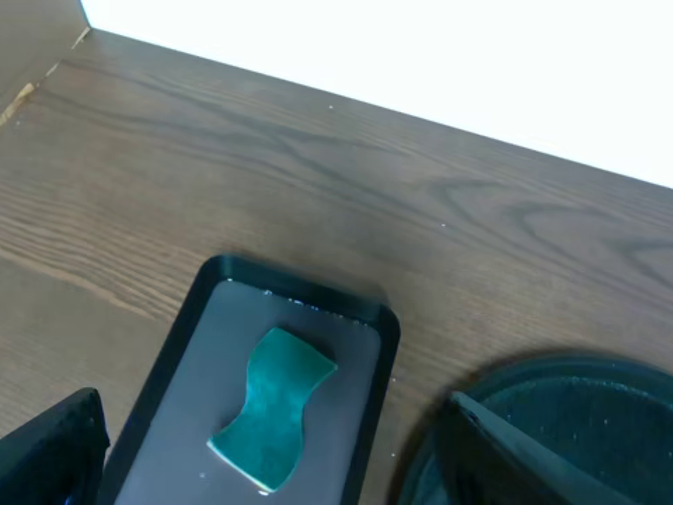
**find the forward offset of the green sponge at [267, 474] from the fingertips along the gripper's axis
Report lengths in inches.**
6.7 in

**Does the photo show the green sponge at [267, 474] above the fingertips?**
no

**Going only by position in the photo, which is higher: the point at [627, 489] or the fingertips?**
the fingertips

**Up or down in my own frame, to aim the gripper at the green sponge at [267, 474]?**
down

